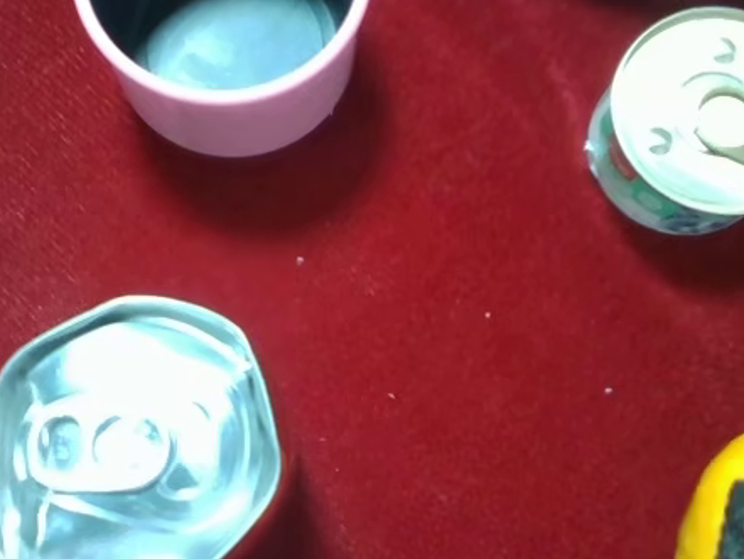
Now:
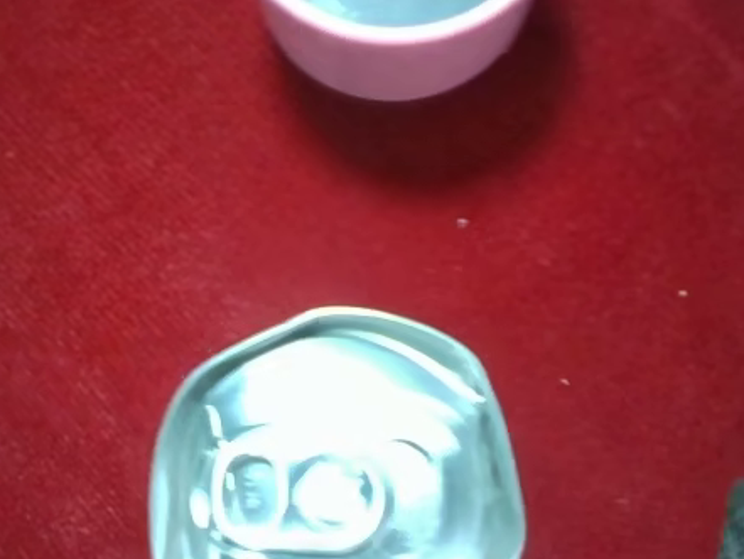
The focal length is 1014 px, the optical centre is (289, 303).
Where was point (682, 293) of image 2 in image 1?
[487, 314]
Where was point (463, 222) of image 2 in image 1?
[300, 260]
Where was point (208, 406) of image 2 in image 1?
[31, 383]
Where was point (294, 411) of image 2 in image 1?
[98, 381]
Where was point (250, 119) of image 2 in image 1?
[111, 175]
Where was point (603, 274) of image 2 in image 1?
[421, 302]
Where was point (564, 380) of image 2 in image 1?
[391, 394]
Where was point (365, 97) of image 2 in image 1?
[210, 154]
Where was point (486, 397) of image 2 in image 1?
[252, 364]
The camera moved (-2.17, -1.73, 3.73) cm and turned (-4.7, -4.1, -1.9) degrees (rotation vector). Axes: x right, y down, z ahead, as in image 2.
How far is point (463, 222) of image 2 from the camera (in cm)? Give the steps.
Match in image 1: (300, 260)
Lens distortion: small
Corrected for the turn = (300, 260) rotated by (4.7, 4.1, 1.9) degrees = (376, 177)
Disparity in x = 376 - 463 = -87 px
Pixels from centre = 376 - 289 = 87 px
Depth = (focal length * move right - pixels from centre * move ahead) / disparity = (1014 * (-2.17) - 87 * 3.73) / (-87) = (-2200.38 - 324.51) / (-87) = -2524.89 / (-87) = 29.0 cm
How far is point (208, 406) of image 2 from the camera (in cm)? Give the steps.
Match in image 1: (31, 383)
Lens distortion: small
Corrected for the turn = (31, 383) rotated by (4.7, 4.1, 1.9) degrees = (107, 292)
Disparity in y = 292 - 406 = -114 px
Pixels from centre = 292 - 303 = -11 px
Depth = (focal length * move down - pixels from centre * move ahead) / disparity = (1014 * (-1.73) - (-11) * 3.73) / (-114) = (-1754.22 - (-41.03)) / (-114) = -1713.19 / (-114) = 15.0 cm
